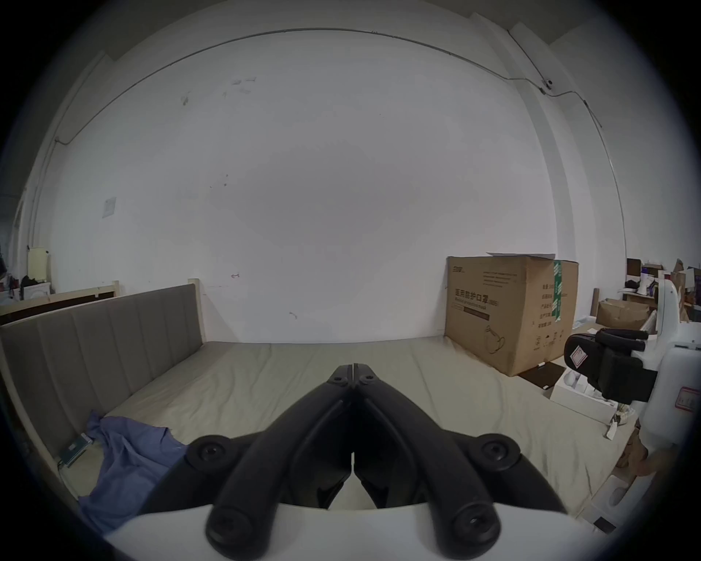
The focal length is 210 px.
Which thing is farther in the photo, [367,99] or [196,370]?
[367,99]

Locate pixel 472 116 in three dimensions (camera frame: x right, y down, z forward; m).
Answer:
(0.971, -1.314, 1.112)

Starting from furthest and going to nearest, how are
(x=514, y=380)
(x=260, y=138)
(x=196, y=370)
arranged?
1. (x=260, y=138)
2. (x=196, y=370)
3. (x=514, y=380)

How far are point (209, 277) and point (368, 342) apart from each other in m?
1.003

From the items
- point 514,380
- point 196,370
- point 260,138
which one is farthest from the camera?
point 260,138

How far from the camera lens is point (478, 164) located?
116.2 cm

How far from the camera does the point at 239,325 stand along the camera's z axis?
3.556 ft

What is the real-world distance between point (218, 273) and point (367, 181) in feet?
3.309

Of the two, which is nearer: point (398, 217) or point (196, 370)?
point (196, 370)

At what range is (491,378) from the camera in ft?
2.121

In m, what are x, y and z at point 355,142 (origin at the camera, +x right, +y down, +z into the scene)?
(0.030, -0.835, 1.067)

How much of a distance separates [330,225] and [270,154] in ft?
1.889

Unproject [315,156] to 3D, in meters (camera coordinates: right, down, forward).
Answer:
(-0.203, -0.724, 1.051)

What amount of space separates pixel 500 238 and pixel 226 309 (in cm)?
187.9

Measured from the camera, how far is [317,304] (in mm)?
1127

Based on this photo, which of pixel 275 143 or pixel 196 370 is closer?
pixel 196 370

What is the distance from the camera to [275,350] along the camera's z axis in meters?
1.002

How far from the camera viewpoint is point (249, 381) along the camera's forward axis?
68.5 cm

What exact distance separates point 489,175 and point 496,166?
14.5cm

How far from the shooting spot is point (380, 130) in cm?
107.4

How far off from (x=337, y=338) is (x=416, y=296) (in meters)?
0.519

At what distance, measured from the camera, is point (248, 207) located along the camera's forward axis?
3.394 ft

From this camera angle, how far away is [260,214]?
104.8cm
